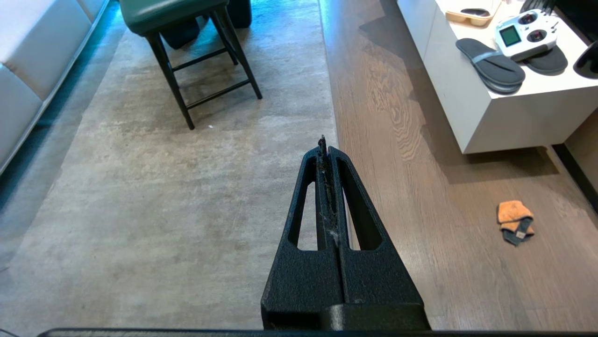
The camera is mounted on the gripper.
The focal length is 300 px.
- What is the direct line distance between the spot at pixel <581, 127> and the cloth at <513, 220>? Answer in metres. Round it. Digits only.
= 0.5
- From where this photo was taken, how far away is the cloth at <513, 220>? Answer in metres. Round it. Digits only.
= 1.1
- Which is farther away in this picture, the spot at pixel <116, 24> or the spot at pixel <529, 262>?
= spot at pixel <116, 24>
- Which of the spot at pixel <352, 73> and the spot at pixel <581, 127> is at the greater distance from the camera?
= spot at pixel <352, 73>
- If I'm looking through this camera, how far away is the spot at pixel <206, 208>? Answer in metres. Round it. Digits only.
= 1.3
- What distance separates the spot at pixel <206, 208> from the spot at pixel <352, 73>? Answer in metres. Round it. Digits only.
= 1.1
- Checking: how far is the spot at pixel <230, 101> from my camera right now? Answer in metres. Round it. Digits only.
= 1.7
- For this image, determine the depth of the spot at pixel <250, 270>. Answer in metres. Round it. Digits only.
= 1.2
